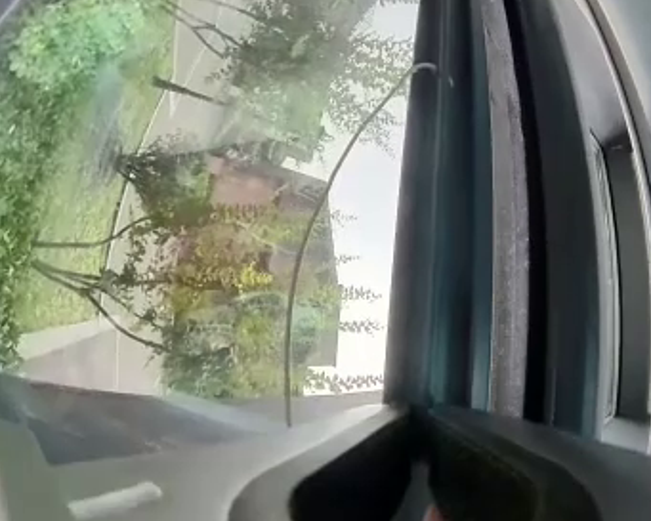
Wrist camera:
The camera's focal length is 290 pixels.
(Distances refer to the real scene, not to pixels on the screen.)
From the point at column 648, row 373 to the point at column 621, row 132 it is six hundred forty-seven millimetres.
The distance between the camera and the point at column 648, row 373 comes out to three hundred eighty-five millimetres.
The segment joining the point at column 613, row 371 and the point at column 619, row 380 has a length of thirty-nine millimetres.
